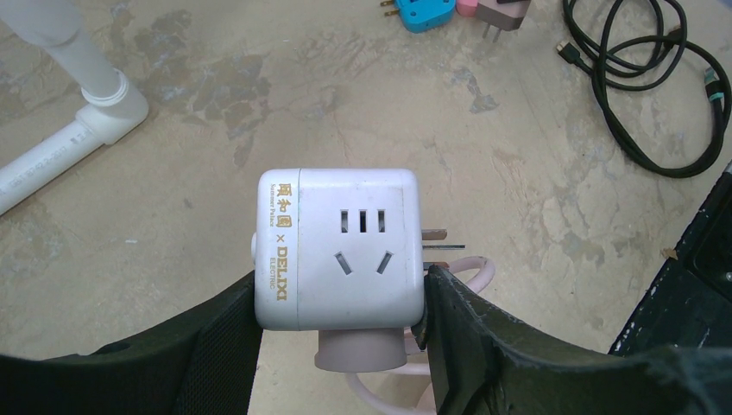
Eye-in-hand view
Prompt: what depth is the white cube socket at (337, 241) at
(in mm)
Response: 122 mm.

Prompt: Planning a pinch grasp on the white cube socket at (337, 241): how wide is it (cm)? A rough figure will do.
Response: 6 cm.

